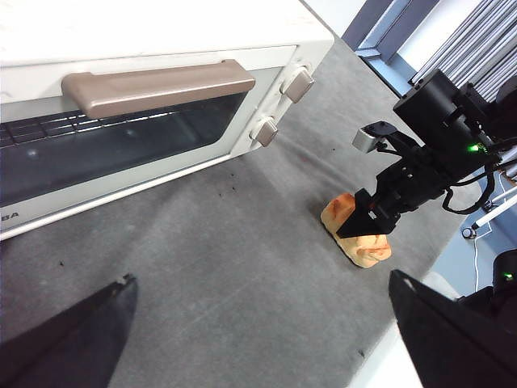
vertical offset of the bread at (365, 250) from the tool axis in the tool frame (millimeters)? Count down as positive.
165
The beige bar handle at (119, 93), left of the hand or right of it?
left
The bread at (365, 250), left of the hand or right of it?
right
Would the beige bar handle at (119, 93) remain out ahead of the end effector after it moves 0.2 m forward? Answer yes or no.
no
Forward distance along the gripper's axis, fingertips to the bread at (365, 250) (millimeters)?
317
